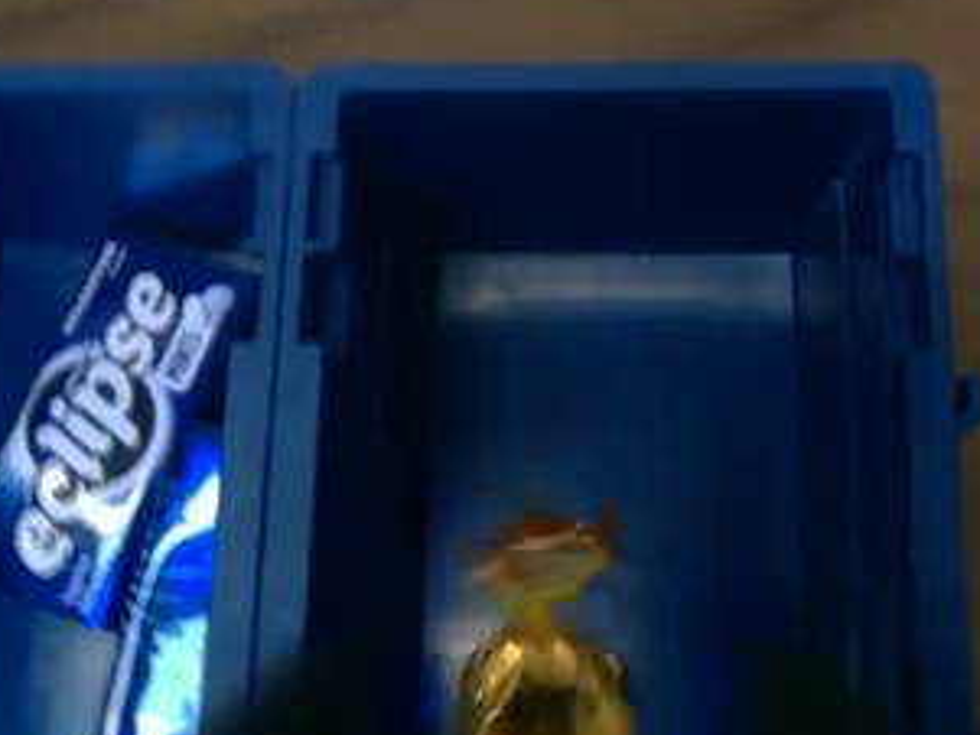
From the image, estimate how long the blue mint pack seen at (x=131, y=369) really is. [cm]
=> 7.5
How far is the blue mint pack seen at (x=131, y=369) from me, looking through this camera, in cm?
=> 21.2
